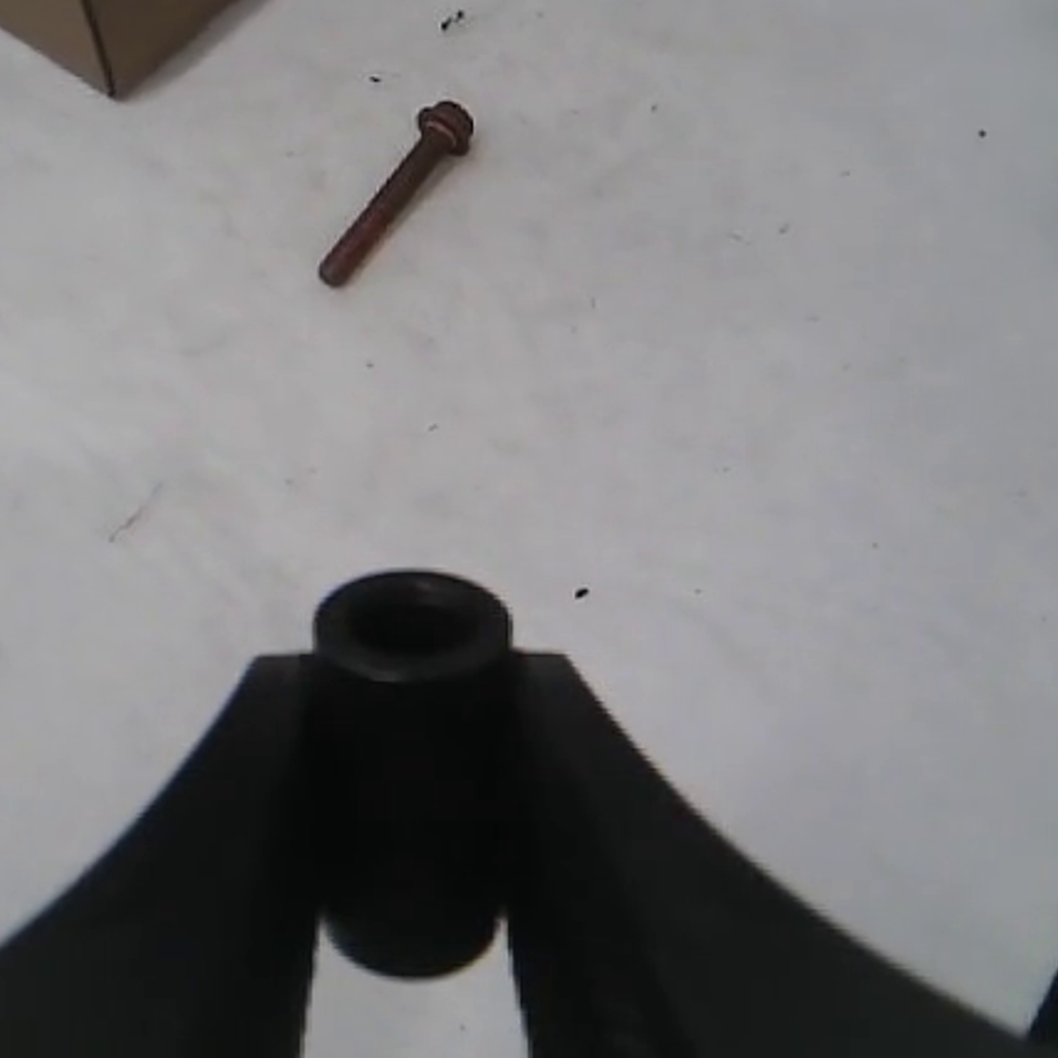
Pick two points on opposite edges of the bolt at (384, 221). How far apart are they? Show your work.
True span ≈ 7.2 cm
Opposite edges: (344, 284), (459, 107)
Span in the image = √((459 − 344)² + (284 − 107)²) = 211 px
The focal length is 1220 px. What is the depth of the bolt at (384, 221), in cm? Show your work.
Distance from the camera = focal length × true span / span in the image = 1220 × 7.2 / 211 = 41.6 cm
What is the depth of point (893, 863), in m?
0.310
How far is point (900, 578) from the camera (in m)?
0.345
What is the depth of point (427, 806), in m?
0.105
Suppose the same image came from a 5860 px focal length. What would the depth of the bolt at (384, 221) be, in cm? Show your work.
Distance from the camera = focal length × true span / span in the image = 5860 × 7.2 / 211 = 200.0 cm
